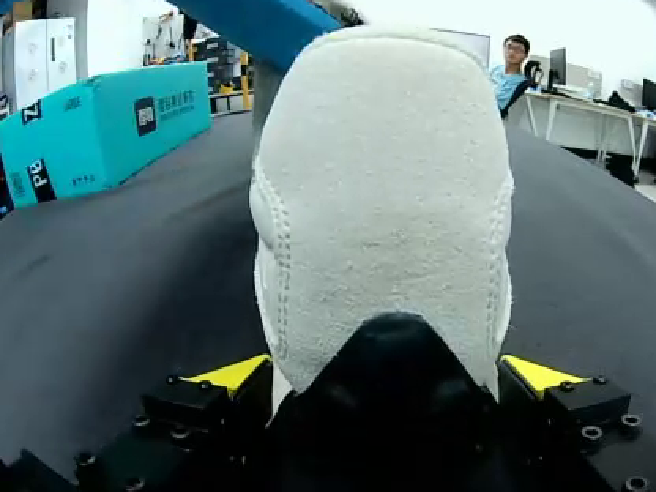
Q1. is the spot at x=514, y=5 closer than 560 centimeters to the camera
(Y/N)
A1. Y.

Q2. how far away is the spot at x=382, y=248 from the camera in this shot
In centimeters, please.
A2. 6.9 centimeters.

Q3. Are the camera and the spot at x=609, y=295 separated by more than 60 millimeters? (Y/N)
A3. Y.

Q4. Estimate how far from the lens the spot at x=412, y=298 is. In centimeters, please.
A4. 7.0 centimeters.

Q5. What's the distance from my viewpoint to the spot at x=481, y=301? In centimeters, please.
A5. 6.9 centimeters.

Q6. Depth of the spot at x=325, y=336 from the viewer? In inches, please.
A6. 2.9 inches.

